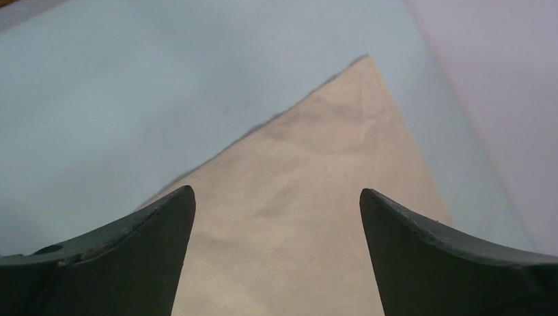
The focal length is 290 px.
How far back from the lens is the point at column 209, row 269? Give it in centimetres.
31.5 centimetres
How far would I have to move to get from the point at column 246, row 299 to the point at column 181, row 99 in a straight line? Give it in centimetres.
23.8 centimetres
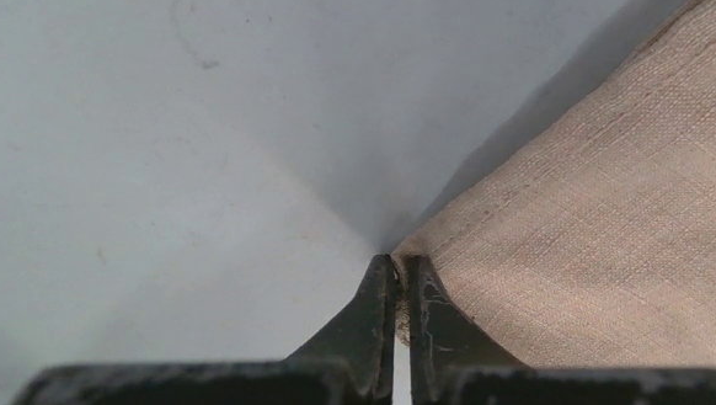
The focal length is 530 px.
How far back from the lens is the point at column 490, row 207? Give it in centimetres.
14.0 centimetres
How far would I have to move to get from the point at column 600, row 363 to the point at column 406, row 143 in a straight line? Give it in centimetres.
10.2 centimetres
